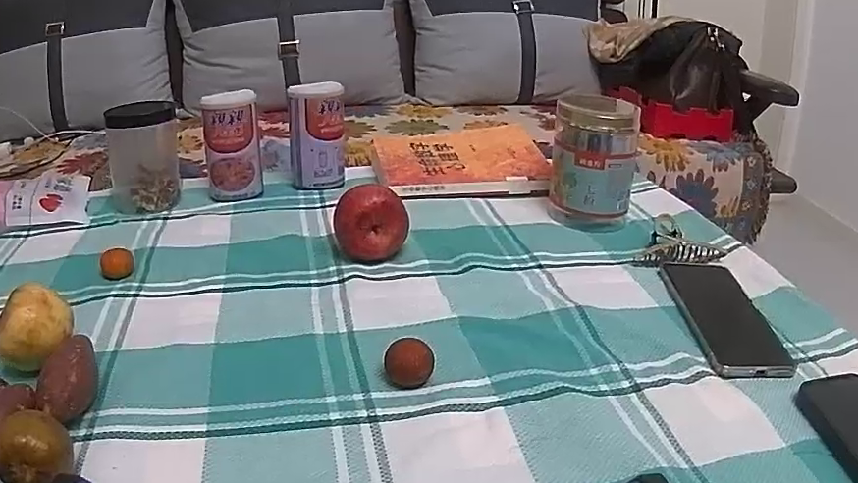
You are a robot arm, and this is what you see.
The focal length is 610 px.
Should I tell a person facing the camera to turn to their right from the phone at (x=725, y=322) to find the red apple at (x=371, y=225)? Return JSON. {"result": "yes"}
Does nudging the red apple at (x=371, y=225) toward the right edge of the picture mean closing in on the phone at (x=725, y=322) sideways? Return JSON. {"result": "yes"}
